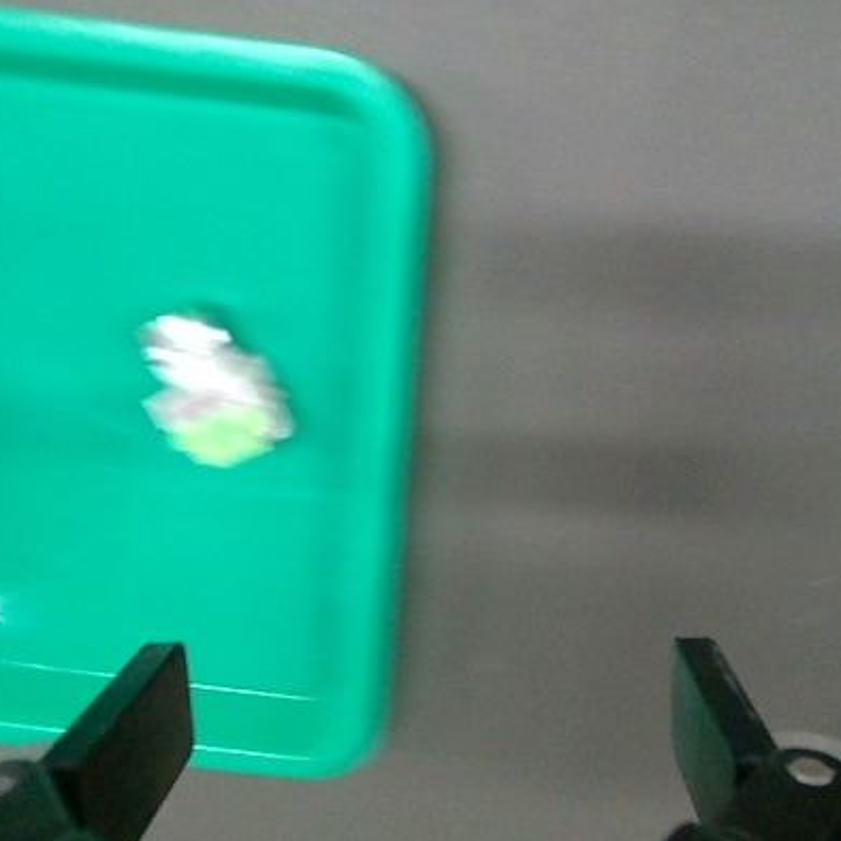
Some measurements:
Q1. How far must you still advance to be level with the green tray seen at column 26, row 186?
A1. 17.7 cm or so.

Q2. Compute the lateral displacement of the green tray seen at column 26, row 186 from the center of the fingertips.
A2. Roughly 17.5 cm to the left for the green tray seen at column 26, row 186.

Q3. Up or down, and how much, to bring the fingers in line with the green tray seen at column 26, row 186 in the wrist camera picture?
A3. Looks like 12.6 cm up.

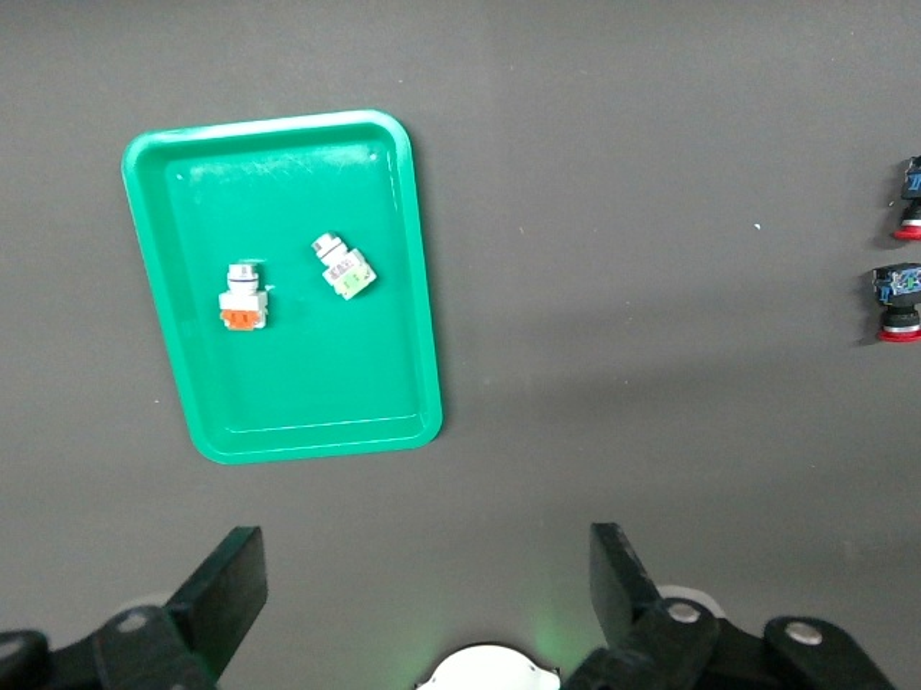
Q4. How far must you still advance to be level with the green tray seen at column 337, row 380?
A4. 42.7 cm or so.

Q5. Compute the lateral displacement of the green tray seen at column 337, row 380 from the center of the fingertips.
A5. Roughly 12.5 cm to the left for the green tray seen at column 337, row 380.

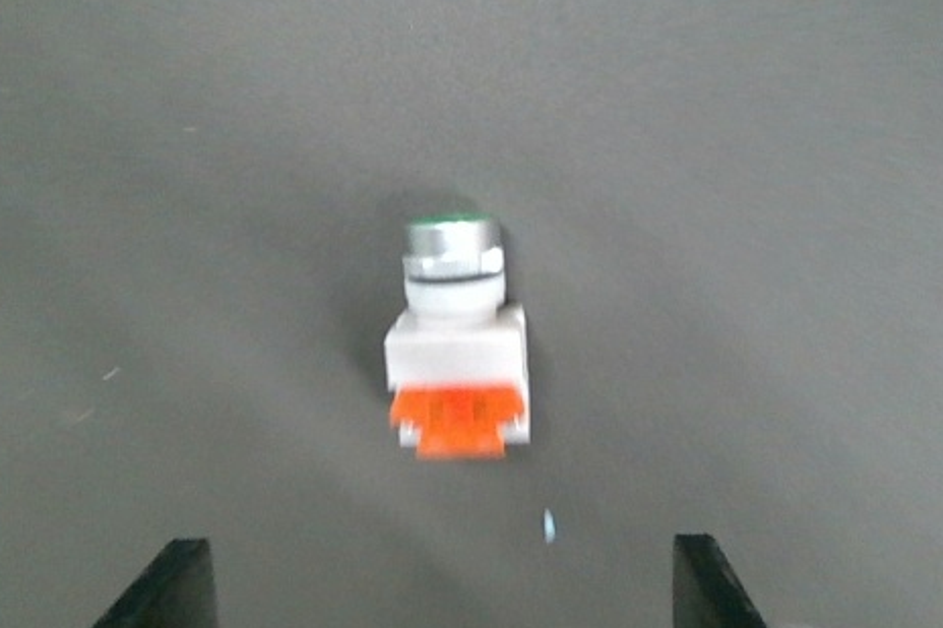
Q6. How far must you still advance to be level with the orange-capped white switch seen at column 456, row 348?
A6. 5.1 cm or so.

